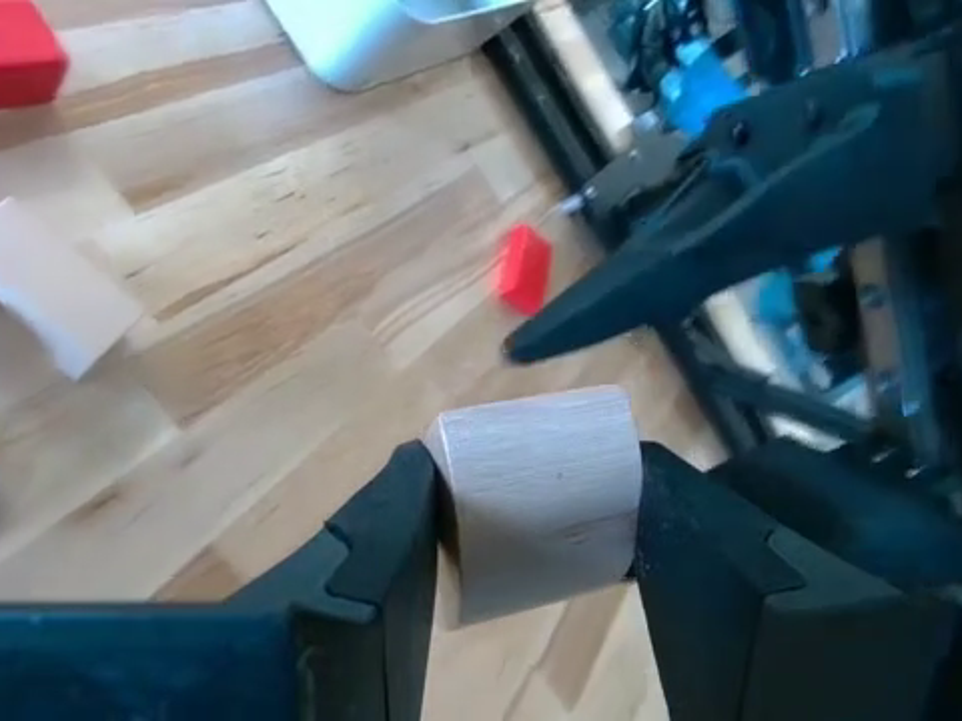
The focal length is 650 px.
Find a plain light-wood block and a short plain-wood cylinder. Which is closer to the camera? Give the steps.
Plain light-wood block: at (5, 261), depth ≈ 22.6 cm
Short plain-wood cylinder: at (536, 453), depth ≈ 9.3 cm
Depths: 9.3 < 22.6
Answer: short plain-wood cylinder
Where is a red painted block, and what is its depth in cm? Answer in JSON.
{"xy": [526, 249], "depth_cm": 46.0}
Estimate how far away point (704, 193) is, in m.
0.144
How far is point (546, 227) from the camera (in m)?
0.511
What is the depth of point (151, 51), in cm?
32.2
